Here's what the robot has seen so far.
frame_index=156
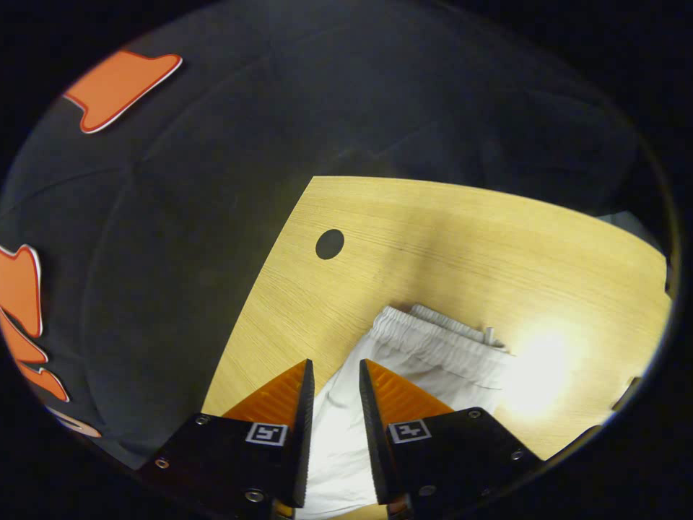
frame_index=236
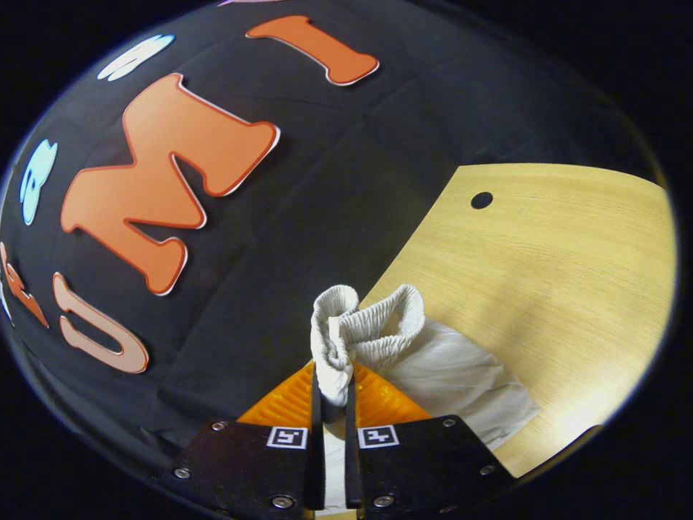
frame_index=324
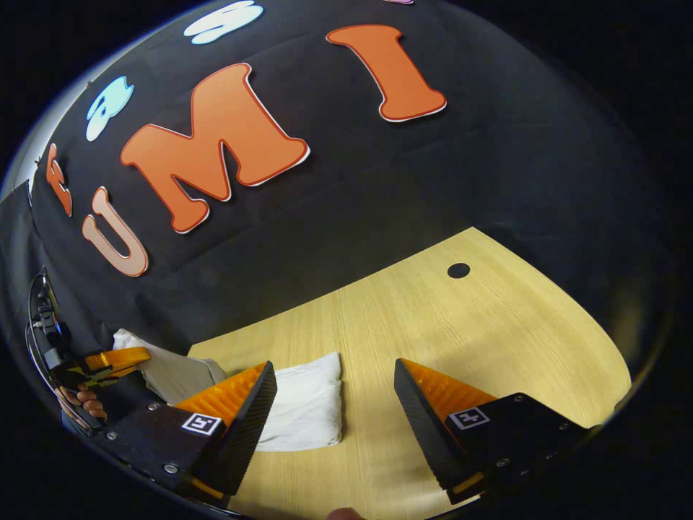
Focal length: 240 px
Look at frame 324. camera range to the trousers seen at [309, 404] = 0.334m.
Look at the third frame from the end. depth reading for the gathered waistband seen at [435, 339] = 0.210m.
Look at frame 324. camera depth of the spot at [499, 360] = 0.271m.
